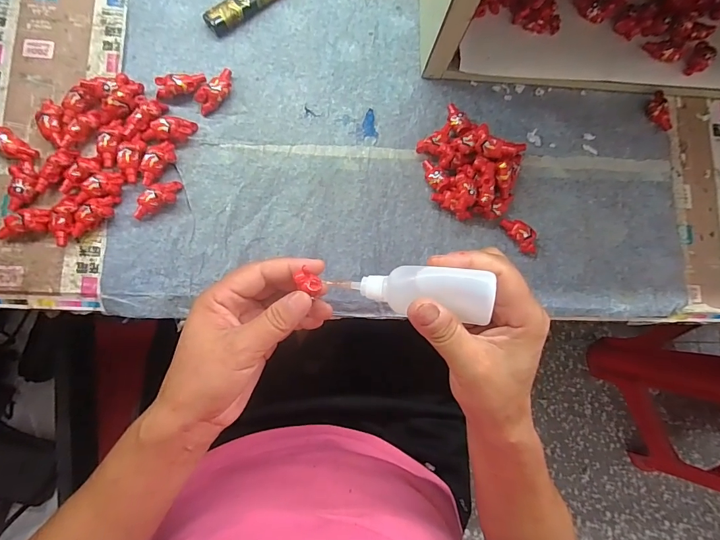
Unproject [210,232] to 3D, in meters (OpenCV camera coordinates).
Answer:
(-0.123, -0.031, 0.319)

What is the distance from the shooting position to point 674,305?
0.350 m

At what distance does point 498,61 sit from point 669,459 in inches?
40.63

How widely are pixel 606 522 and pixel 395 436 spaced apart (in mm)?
960

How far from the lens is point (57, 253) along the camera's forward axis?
0.303m

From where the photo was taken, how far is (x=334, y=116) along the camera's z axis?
342 mm

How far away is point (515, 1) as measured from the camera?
353 mm

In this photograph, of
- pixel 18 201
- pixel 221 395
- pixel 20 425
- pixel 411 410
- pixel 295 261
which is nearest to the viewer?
pixel 221 395

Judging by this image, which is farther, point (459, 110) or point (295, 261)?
point (459, 110)

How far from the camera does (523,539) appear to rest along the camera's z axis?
1.026ft

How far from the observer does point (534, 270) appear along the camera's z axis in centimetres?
34.4

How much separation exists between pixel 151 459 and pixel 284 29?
35.7 centimetres

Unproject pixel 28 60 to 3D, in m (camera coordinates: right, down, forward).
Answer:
(-0.274, -0.174, 0.321)

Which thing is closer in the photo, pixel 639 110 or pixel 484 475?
pixel 484 475

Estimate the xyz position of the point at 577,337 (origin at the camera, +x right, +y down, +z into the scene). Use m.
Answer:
(0.603, 0.188, 1.078)

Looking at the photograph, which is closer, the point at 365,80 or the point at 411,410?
the point at 365,80

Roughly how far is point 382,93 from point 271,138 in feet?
0.354

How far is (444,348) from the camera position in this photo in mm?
230

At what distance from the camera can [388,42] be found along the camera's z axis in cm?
35.7

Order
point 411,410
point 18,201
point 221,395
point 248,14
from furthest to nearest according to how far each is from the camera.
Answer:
point 411,410
point 248,14
point 18,201
point 221,395

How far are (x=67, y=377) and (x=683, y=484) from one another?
4.642 feet

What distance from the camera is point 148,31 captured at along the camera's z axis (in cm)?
33.3

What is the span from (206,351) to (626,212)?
14.88 inches
